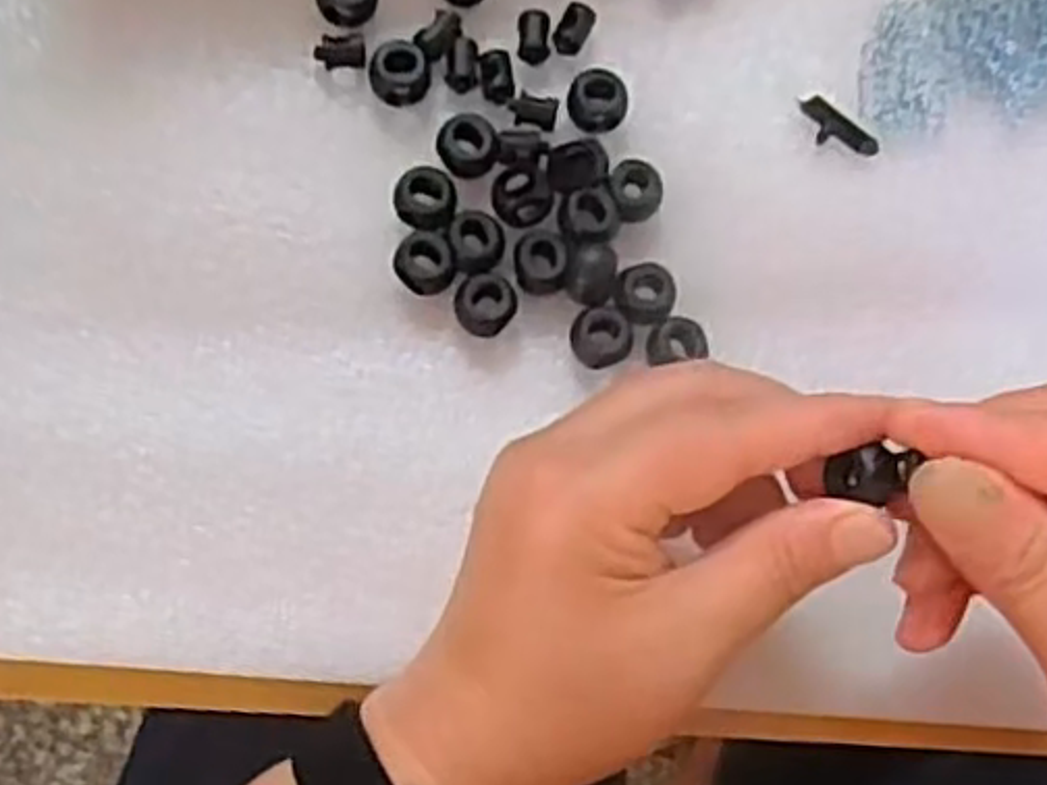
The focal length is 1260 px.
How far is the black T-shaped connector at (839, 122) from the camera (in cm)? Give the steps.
Edges: (800, 100), (873, 157)
Actual span ≈ 2.8 cm
Span in pixels = √((873 − 800)² + (157 − 100)²) = 93 px
Distance from the camera = focal length × actual span ÷ span in pixels = 1260 × 2.8 ÷ 93 = 37.9 cm
